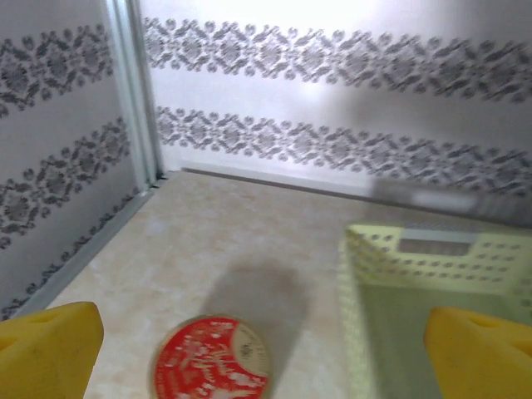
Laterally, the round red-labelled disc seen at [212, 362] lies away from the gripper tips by 0.040 meters left.
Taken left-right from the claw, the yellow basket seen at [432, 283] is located 0.198 meters right.
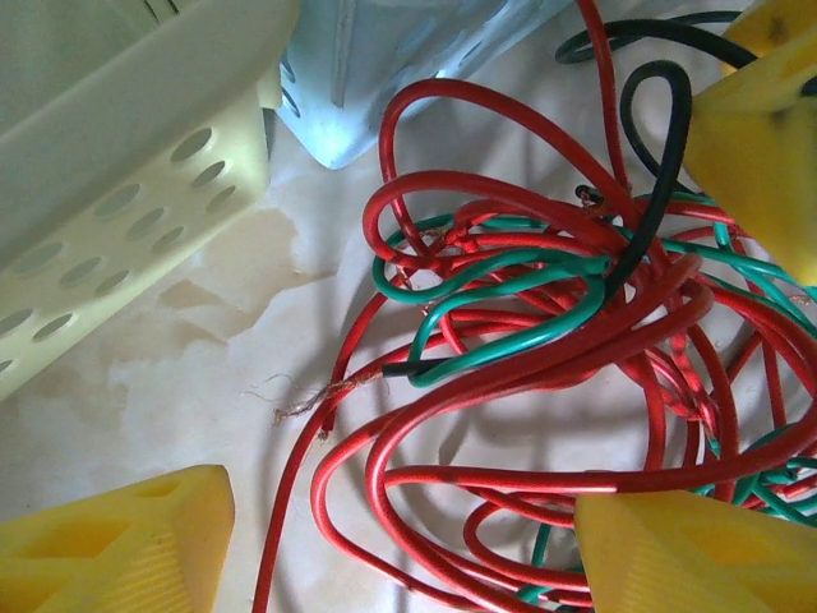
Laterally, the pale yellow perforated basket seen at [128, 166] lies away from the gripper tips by 0.030 meters left.
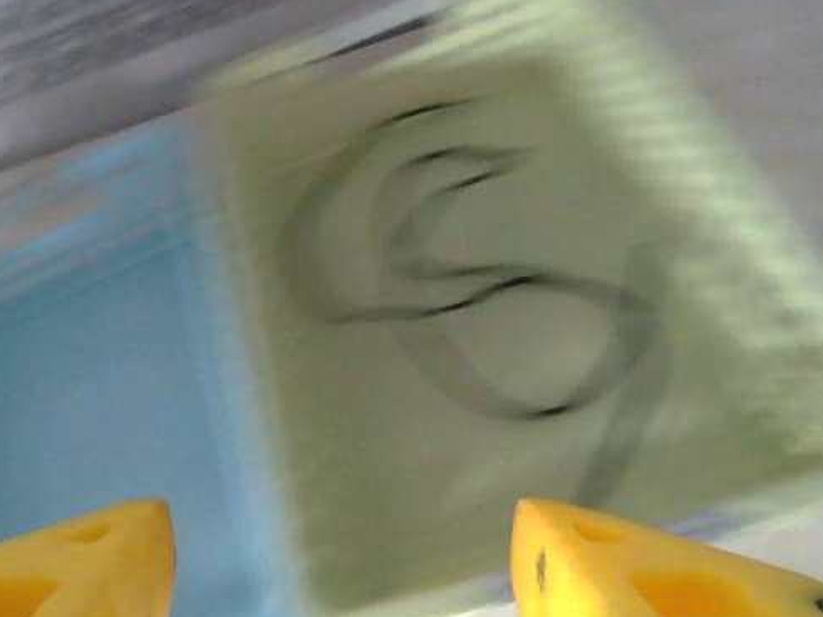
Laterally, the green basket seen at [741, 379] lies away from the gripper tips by 0.176 meters right.
